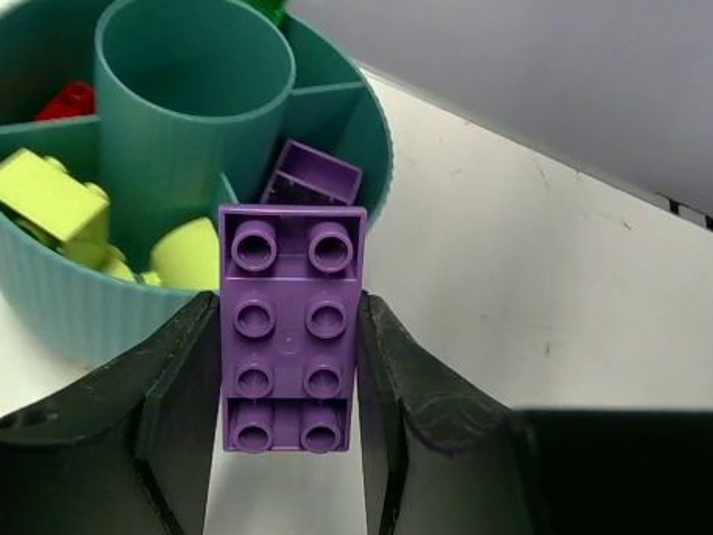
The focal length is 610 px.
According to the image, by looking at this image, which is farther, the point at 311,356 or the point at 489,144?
the point at 489,144

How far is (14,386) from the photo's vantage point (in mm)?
227

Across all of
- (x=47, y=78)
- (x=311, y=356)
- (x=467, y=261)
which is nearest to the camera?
(x=311, y=356)

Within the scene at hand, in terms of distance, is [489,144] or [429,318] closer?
[429,318]

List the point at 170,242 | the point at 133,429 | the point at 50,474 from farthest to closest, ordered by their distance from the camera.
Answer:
the point at 170,242, the point at 133,429, the point at 50,474

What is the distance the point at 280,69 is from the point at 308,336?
0.105 metres

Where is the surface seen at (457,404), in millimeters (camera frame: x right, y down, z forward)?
(13, 18, 83)

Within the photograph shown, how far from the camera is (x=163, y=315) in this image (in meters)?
0.173

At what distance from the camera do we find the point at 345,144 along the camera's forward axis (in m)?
0.252

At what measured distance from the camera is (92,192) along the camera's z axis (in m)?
0.178

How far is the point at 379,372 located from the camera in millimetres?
97

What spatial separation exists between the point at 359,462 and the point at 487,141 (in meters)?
0.234

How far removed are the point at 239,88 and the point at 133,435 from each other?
0.576 ft

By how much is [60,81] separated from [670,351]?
342 millimetres

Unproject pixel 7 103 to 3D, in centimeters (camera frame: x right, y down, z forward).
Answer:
(-13.0, -6.1, 21.6)

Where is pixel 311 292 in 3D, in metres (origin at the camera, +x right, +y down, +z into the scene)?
(-0.010, 0.006, 0.139)

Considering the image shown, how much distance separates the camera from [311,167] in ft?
0.775

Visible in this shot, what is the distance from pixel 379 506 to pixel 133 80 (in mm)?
181

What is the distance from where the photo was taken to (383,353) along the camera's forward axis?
0.105 m

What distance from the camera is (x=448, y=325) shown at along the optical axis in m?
0.312

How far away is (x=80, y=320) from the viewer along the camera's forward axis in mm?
181

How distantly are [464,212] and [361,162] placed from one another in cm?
13.1

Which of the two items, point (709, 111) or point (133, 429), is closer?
point (133, 429)
